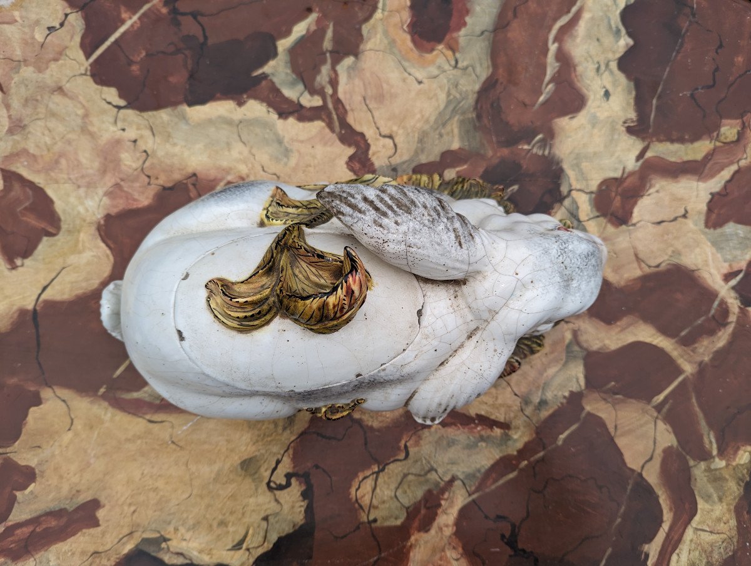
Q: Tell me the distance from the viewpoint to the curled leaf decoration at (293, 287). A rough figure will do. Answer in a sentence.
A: Relative to the camera, the curled leaf decoration at (293, 287) sits at a depth of 31 centimetres.
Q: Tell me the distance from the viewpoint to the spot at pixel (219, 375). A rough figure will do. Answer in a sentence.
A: Relative to the camera, the spot at pixel (219, 375) sits at a depth of 33 centimetres.
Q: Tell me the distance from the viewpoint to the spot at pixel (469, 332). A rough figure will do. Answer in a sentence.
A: Relative to the camera, the spot at pixel (469, 332) sits at a depth of 38 centimetres.
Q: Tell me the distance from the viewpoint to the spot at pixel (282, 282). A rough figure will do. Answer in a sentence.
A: Relative to the camera, the spot at pixel (282, 282) sits at a depth of 31 centimetres.
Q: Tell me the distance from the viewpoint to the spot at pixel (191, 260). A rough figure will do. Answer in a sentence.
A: Relative to the camera, the spot at pixel (191, 260) sits at a depth of 34 centimetres.
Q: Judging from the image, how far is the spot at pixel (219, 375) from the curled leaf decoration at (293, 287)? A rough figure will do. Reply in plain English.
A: Straight-line distance, the spot at pixel (219, 375) to the curled leaf decoration at (293, 287): 8 centimetres.
